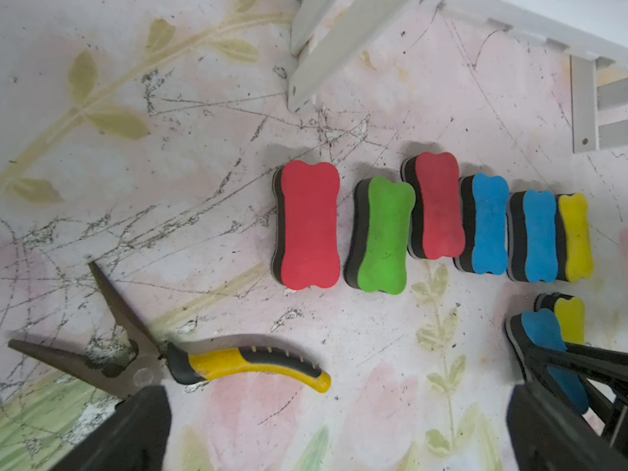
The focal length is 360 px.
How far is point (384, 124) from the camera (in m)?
0.267
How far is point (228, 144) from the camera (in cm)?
21.9
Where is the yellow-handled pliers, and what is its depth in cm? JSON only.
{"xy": [190, 368], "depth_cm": 19.0}
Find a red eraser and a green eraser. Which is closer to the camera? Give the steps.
Red eraser: at (304, 266), depth ≈ 21.3 cm
Green eraser: at (383, 201), depth ≈ 23.9 cm
Comparison: 21.3 < 23.9
Closer: red eraser
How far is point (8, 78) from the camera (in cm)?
17.7
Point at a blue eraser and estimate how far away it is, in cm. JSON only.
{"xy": [541, 324], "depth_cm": 28.5}
